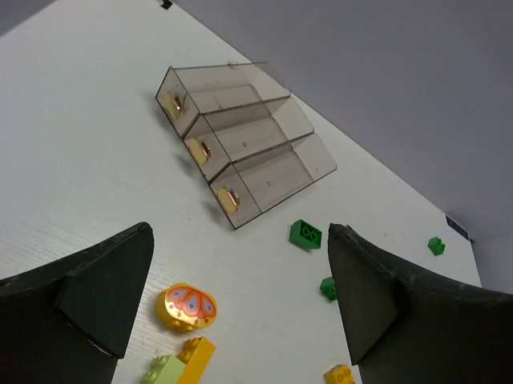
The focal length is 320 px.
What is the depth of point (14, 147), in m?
0.34
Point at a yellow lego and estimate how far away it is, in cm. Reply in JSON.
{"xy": [198, 350], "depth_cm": 32.3}
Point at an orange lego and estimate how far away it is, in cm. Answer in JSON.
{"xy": [184, 307], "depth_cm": 33.3}
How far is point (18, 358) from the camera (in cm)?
6.6
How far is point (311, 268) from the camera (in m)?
0.51
